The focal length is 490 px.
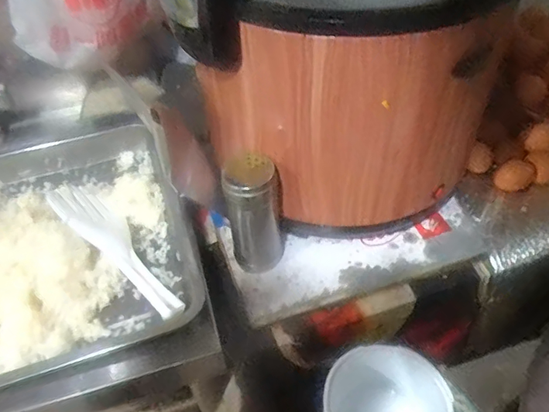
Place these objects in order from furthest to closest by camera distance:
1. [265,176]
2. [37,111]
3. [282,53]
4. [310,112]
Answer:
[37,111]
[265,176]
[310,112]
[282,53]

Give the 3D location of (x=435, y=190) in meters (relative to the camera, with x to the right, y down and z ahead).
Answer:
(0.204, -0.019, 0.620)

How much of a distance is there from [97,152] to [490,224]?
59.8 centimetres

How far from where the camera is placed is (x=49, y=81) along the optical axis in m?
0.789

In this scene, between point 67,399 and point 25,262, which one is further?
point 25,262

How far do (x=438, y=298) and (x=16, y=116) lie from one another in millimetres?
727

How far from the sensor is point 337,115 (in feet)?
1.661

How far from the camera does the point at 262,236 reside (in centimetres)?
60.5

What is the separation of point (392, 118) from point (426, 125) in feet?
0.167

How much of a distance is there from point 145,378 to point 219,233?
23.3 centimetres

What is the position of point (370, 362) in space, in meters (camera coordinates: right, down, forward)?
(0.111, 0.181, 0.566)

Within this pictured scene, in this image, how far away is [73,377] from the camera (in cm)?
52.8

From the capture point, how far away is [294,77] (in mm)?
487

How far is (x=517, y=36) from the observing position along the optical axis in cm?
70.9

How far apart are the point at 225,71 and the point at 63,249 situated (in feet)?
0.962

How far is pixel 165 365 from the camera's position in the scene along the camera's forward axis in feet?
1.747

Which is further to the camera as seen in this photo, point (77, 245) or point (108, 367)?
point (77, 245)

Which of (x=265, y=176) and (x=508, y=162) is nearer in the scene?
(x=265, y=176)

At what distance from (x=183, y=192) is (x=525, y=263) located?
1.547ft

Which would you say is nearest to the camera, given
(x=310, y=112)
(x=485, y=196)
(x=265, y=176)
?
(x=310, y=112)

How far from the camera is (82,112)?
2.942 feet

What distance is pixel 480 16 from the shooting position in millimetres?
465

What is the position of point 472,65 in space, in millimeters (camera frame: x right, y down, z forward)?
(209, -148, 515)
